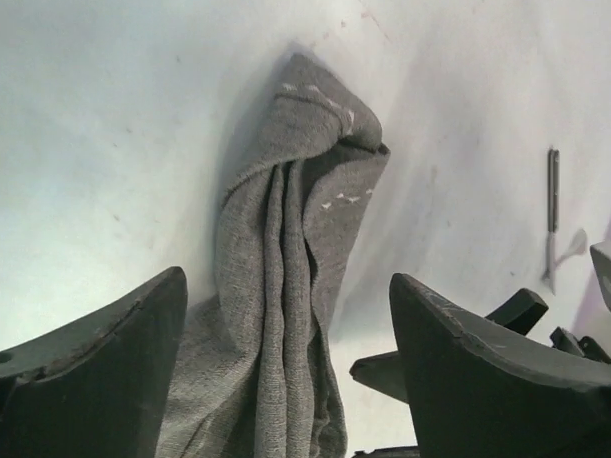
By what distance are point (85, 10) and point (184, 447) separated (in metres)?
0.20

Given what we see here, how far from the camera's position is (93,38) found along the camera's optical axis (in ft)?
0.51

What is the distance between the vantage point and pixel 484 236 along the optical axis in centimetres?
42.1

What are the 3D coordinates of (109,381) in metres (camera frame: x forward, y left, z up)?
(0.087, 0.041, -0.032)

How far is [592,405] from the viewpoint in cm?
5.2

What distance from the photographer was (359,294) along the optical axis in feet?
0.99

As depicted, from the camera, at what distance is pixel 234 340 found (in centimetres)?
19.1

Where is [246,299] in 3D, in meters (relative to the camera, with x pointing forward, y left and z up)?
(0.192, 0.027, -0.032)

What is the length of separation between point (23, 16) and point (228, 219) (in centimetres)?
10.5

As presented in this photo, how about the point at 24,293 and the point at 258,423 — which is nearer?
the point at 24,293

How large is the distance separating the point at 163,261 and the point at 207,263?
0.077 ft

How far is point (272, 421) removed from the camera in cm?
19.3

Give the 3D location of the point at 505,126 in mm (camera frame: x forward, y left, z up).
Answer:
(399, -183, 94)

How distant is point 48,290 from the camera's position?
162 millimetres

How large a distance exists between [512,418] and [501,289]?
455mm

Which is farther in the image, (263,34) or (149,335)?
(263,34)

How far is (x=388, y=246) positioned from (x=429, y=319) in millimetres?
206

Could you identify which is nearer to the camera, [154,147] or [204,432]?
[154,147]

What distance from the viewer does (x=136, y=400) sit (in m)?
0.10

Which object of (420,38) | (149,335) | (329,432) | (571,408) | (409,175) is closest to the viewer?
(571,408)

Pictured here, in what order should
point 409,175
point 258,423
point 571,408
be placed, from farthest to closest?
point 409,175
point 258,423
point 571,408

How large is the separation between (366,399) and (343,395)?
0.03m

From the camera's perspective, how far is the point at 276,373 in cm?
19.6
